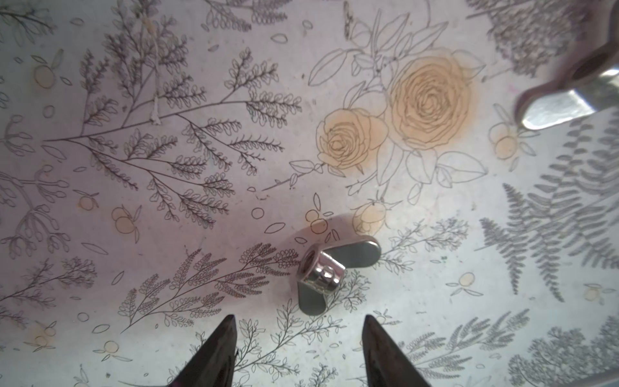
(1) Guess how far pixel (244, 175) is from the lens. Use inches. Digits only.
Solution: 4
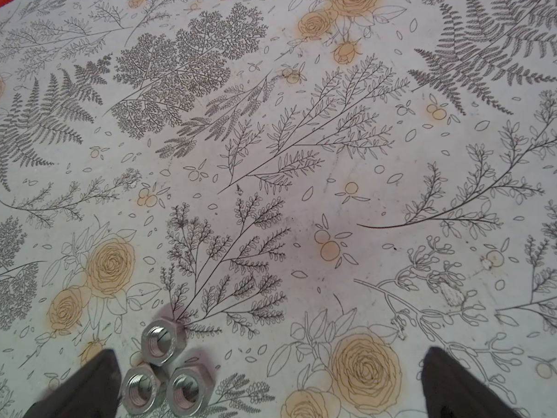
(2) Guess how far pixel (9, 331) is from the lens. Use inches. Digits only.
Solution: 9
